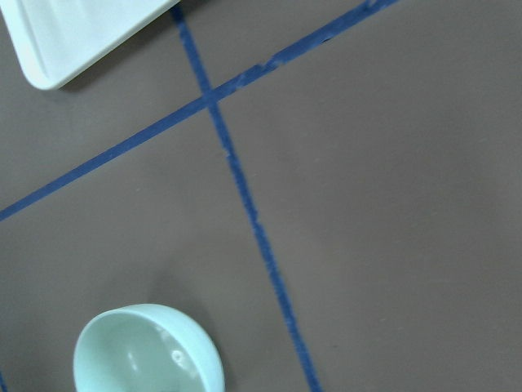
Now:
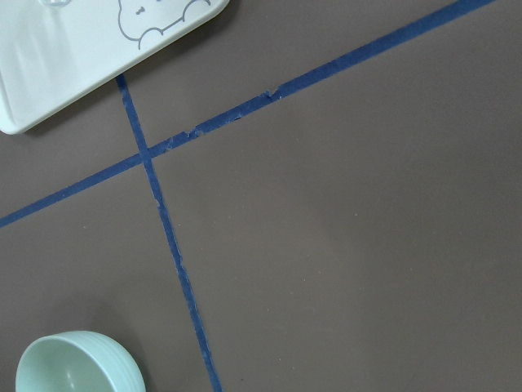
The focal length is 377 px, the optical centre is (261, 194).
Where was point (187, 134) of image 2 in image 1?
[261, 67]
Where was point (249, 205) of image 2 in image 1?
[342, 143]
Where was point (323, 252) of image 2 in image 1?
[440, 191]
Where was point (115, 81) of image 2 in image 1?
[169, 14]
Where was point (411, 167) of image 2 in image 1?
out of view
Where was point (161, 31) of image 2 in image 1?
out of view
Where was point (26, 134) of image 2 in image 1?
[62, 89]
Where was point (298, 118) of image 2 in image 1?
[406, 32]
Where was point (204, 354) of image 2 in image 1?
[289, 322]
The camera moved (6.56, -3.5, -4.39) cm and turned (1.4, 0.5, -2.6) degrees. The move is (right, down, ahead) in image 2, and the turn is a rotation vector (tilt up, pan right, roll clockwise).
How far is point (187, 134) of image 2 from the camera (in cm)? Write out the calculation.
In image 1: (261, 67)
Lens distortion: small
With the camera's turn undone = (261, 67) rotated by (-1.4, -0.5, 2.6) degrees = (263, 77)
Parallax in x = 263 - 187 = 76 px
Pixels from centre = 263 - 261 = 2 px
Depth = (focal length · move right - pixels from centre · move ahead) / parallax = (377 · 6.56 - 2 · (-4.39)) / 76 = (2473.12 - (-8.78)) / 76 = 2481.9 / 76 = 32.7 cm
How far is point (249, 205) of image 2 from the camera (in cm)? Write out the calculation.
In image 1: (342, 143)
Lens distortion: small
With the camera's turn undone = (342, 143) rotated by (-1.4, -0.5, 2.6) degrees = (340, 156)
Parallax in x = 340 - 249 = 91 px
Pixels from centre = 340 - 261 = 79 px
Depth = (focal length · move right - pixels from centre · move ahead) / parallax = (377 · 6.56 - 79 · (-4.39)) / 91 = (2473.12 - (-346.81)) / 91 = 2819.93 / 91 = 31.0 cm
